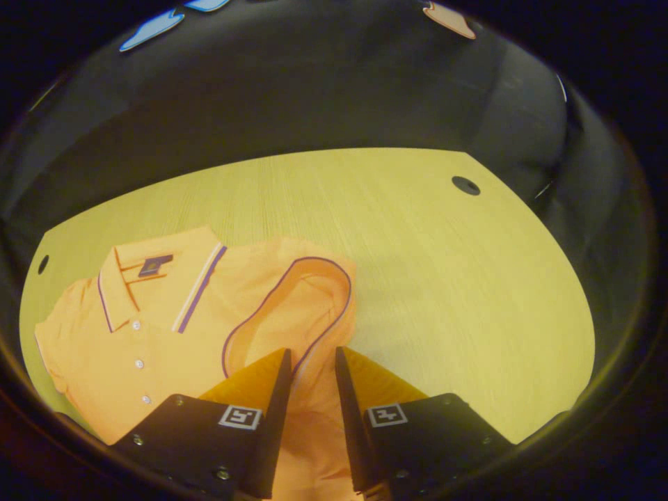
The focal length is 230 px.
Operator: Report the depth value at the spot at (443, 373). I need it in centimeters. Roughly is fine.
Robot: 15 centimeters.
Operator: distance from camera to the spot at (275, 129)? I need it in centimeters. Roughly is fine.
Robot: 32 centimeters.
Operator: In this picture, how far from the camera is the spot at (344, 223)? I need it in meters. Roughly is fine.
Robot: 0.26 meters.
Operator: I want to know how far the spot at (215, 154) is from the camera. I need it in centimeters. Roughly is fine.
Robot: 33 centimeters.
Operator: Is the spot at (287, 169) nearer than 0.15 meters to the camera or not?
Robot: No.
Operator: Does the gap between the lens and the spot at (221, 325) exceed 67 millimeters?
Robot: Yes.
